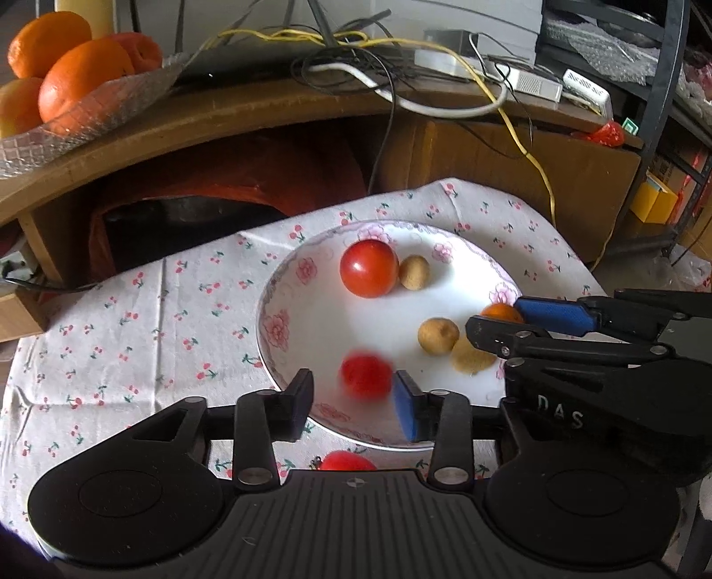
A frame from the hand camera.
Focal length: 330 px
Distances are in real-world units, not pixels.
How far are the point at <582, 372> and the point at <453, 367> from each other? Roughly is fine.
Approximately 0.12 m.
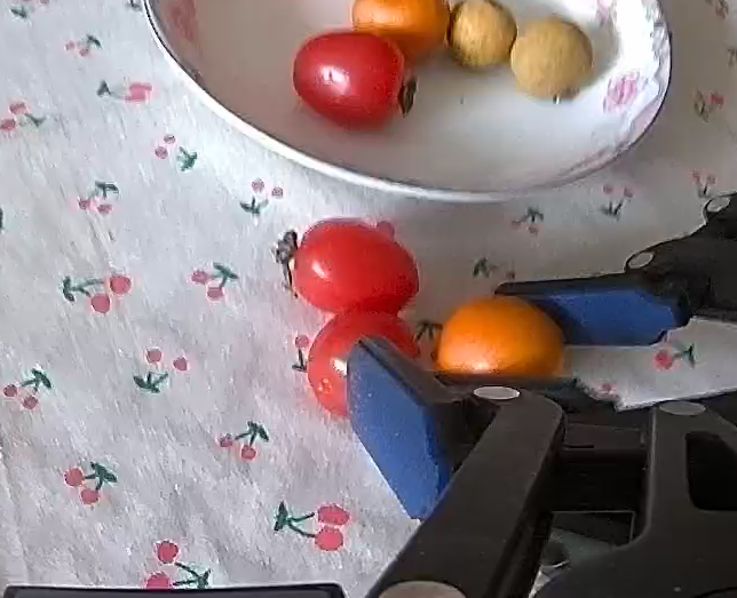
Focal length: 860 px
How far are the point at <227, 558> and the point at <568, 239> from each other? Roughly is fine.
Approximately 0.14 m.
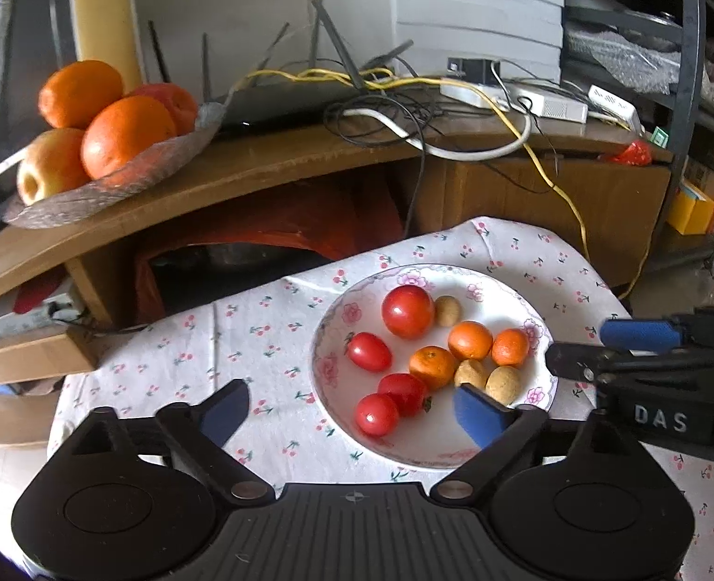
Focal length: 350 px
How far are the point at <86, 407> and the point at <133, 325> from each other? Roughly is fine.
Approximately 0.12 m.
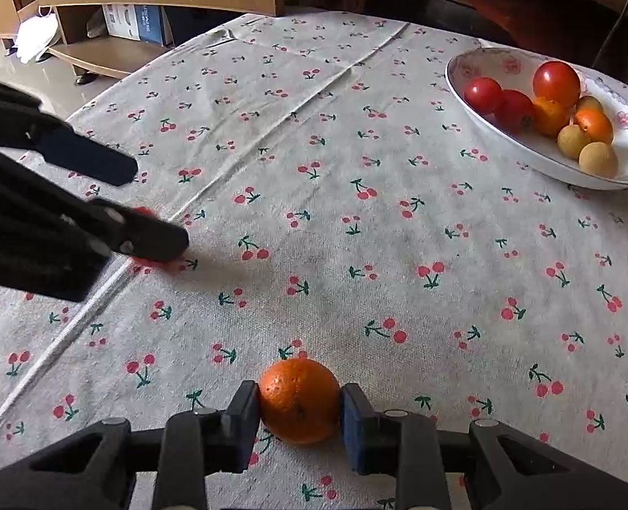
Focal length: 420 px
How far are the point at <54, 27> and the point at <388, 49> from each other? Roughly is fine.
Approximately 0.91 m.
